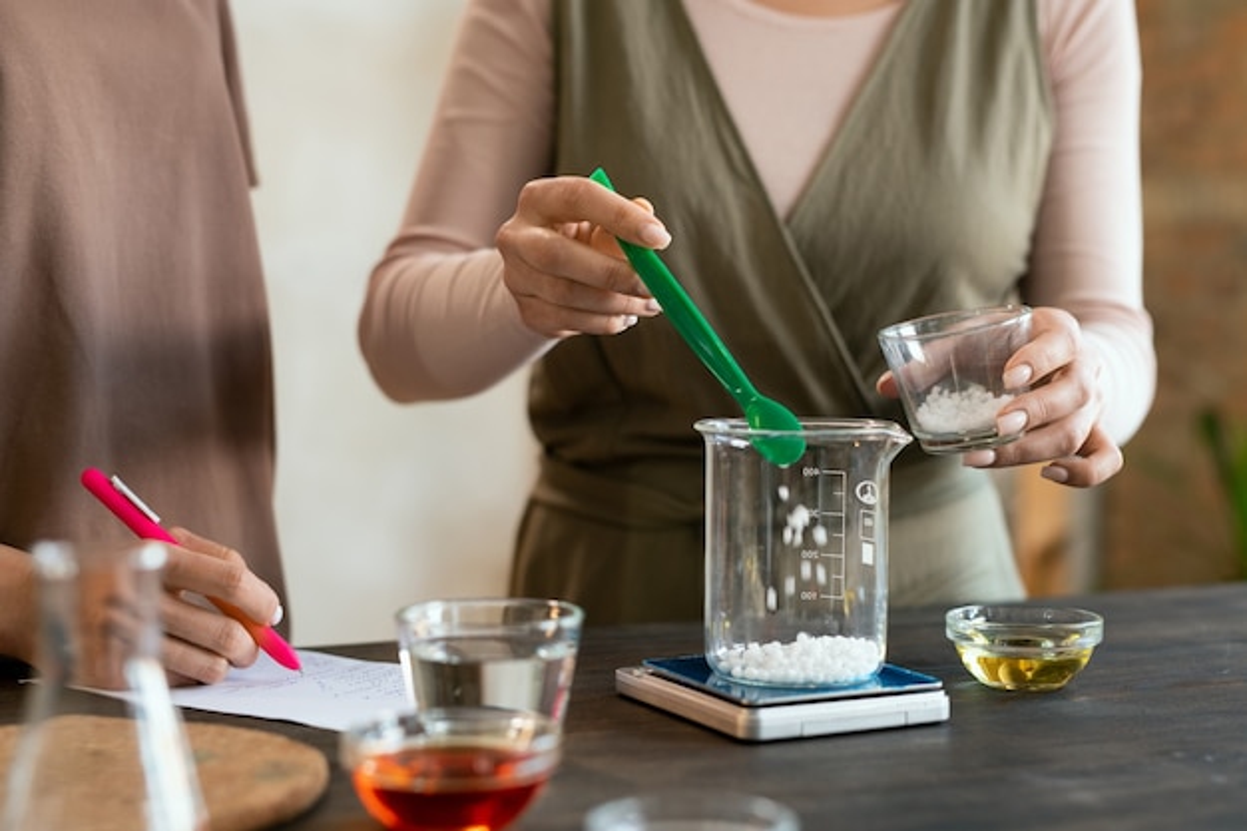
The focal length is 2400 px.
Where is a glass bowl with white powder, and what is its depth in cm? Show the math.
Location: (957, 373)
Opposite edges: (933, 453), (975, 309)
Span in the image = sqrt((975 - 933)**2 + (453 - 309)**2) = 150 px
Real span ~ 7.2 cm
Distance = focal length * real span / span in the image = 2400 * 7.2 / 150 = 115.2 cm
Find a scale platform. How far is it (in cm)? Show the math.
Location: (783, 704)
Opposite edges: (616, 688), (947, 708)
Span in the image = sqrt((947 - 616)**2 + (708 - 688)**2) = 332 px
Real span ~ 14.5 cm
Distance = focal length * real span / span in the image = 2400 * 14.5 / 332 = 104.8 cm
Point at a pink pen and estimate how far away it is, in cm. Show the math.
Location: (156, 531)
Opposite edges: (86, 469), (299, 668)
Span in the image = sqrt((299 - 86)**2 + (668 - 469)**2) = 291 px
Real span ~ 13.8 cm
Distance = focal length * real span / span in the image = 2400 * 13.8 / 291 = 113.8 cm
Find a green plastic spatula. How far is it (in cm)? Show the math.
Location: (714, 351)
Opposite edges: (590, 176), (793, 459)
Span in the image = sqrt((793 - 590)**2 + (459 - 176)**2) = 348 px
Real span ~ 16.3 cm
Distance = focal length * real span / span in the image = 2400 * 16.3 / 348 = 112.4 cm
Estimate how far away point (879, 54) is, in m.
1.46
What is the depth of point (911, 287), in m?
1.43
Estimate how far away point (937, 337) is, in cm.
115.0
